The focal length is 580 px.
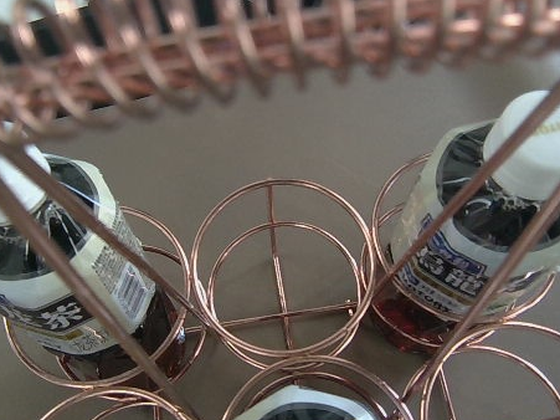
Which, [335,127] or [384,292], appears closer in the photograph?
[384,292]

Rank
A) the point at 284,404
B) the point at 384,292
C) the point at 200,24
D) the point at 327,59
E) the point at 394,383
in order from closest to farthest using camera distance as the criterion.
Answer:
the point at 327,59, the point at 284,404, the point at 384,292, the point at 394,383, the point at 200,24

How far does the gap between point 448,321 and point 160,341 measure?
147 millimetres

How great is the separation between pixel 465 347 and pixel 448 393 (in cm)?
3.2

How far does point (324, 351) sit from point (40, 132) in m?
0.317

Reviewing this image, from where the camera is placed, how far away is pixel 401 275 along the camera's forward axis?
0.271m

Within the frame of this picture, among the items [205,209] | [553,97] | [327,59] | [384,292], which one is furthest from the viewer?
[205,209]

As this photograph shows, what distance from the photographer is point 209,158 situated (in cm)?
42.2

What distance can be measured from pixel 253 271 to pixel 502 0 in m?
0.330

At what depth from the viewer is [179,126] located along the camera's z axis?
1.427 ft

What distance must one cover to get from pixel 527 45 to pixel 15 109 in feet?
0.208

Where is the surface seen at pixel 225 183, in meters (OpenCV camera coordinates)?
(-0.039, -0.019, 0.414)

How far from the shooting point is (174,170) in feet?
1.376

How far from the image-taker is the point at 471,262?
0.700 ft

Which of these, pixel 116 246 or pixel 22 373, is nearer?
pixel 116 246

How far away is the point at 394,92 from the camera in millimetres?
441

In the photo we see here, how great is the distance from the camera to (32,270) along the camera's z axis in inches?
7.86

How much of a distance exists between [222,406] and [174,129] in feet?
0.668

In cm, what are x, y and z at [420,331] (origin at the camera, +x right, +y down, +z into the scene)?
(7.5, 6.5, 31.2)

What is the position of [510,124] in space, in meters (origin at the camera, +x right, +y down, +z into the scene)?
(0.072, -0.027, 0.184)

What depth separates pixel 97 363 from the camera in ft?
0.903

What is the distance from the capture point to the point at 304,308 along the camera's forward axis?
379mm

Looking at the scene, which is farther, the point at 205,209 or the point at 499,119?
the point at 205,209
